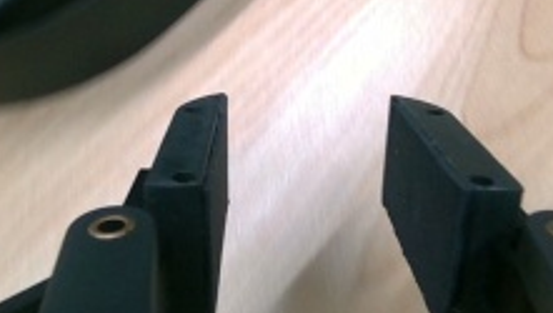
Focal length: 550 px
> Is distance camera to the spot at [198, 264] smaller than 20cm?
yes
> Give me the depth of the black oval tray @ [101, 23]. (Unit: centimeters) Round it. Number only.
15
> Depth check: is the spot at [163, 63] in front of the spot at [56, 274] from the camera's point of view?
no
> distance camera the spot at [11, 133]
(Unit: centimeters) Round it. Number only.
16
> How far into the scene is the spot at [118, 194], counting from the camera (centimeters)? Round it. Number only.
15
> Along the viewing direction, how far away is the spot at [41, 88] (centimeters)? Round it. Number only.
16
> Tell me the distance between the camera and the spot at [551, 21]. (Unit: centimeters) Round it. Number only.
15
